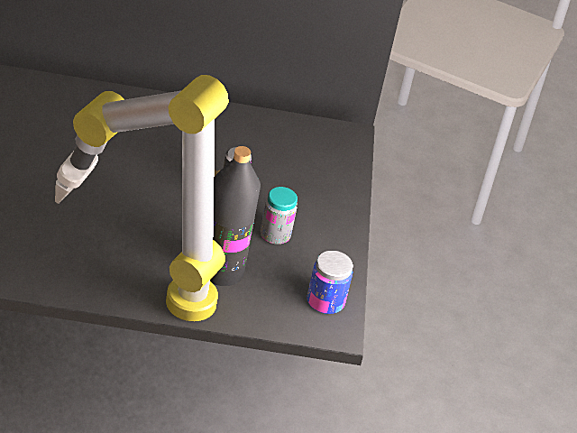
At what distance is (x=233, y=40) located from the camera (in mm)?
3715

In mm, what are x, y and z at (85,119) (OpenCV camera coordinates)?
(-370, -176, 3035)

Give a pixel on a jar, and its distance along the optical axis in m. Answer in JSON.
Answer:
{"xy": [330, 281], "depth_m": 3.185}

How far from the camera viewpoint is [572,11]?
5.612m

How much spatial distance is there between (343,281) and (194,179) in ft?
1.301

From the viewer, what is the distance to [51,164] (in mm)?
3443

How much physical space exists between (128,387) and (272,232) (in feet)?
3.055

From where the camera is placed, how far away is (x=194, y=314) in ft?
10.370

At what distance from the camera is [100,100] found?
10.019 feet

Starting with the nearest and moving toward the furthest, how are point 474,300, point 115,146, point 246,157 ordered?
point 246,157 < point 115,146 < point 474,300

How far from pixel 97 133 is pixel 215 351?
4.289 ft

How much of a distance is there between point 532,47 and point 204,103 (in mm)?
1960

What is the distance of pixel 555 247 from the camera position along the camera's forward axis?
4.724 m

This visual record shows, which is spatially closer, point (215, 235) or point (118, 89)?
point (215, 235)

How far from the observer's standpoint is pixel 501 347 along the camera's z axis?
4.401 meters

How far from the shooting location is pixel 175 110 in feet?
9.469

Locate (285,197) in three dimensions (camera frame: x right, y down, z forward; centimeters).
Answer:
(-0.6, -3.9, 331.5)

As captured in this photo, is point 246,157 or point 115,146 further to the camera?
point 115,146
